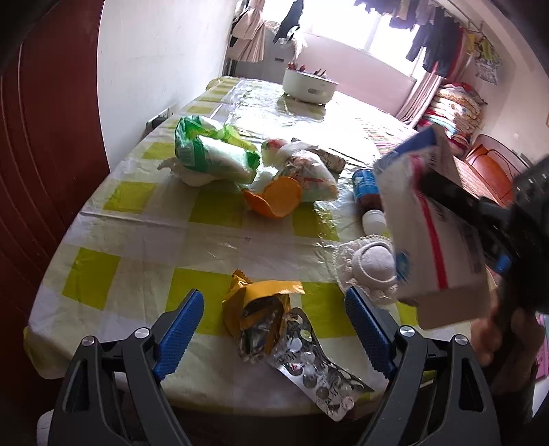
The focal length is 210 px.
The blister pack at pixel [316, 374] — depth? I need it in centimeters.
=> Approx. 13 cm
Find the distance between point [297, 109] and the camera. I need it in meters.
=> Approx. 0.60 m
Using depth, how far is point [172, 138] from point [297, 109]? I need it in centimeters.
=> Approx. 45 cm
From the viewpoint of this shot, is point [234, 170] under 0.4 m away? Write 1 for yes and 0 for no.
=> 1
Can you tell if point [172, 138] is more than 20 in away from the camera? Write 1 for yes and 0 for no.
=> 0
